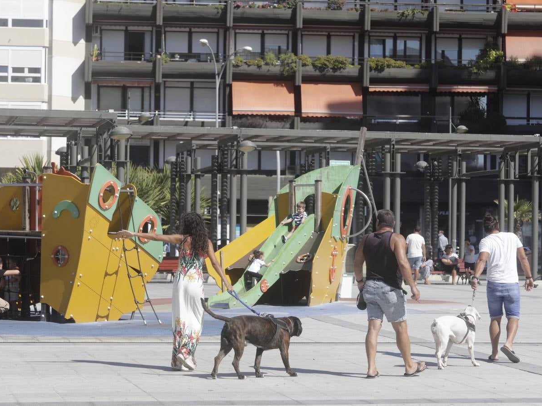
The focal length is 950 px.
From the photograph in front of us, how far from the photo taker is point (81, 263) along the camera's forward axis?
564 inches

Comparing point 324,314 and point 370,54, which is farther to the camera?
point 370,54

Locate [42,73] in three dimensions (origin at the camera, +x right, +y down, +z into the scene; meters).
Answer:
(-11.50, -6.53, 47.99)

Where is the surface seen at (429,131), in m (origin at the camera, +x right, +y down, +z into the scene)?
(8.20, -3.73, 49.32)

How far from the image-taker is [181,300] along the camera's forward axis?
9.91 m

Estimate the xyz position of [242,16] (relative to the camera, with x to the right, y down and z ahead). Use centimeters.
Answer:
(-143, -946, 4820)

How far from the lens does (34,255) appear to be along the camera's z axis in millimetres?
15575

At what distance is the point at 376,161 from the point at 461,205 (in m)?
17.0

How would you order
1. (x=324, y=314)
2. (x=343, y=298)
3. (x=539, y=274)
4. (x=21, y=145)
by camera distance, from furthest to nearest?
(x=21, y=145) → (x=539, y=274) → (x=343, y=298) → (x=324, y=314)

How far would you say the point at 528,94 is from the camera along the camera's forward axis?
49.7 meters

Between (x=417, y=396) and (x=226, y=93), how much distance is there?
40949 millimetres

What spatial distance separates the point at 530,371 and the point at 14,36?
137 ft

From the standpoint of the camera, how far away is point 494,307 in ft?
35.8

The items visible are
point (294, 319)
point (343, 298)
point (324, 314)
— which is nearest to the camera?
point (294, 319)

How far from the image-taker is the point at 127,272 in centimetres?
1502

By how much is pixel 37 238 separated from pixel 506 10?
38.7 m

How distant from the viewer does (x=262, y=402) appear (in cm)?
794

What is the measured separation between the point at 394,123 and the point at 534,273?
21916mm

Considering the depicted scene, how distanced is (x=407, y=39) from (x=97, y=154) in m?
29.2

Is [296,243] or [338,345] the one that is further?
[296,243]

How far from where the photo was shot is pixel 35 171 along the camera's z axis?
37066 mm

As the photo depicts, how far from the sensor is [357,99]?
48.7 metres

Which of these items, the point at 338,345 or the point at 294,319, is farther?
the point at 338,345
